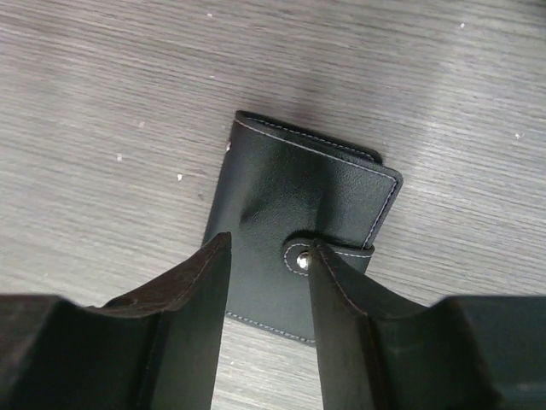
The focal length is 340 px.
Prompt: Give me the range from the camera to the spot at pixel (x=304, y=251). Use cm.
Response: 16.0

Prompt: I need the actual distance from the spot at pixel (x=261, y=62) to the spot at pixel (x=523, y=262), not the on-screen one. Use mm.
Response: 158

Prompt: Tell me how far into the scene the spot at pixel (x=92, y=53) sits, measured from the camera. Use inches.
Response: 6.3

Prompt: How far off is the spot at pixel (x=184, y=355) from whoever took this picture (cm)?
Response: 7.2

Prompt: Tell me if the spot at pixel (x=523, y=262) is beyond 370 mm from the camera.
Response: no

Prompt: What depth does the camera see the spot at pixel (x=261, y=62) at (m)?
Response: 0.150

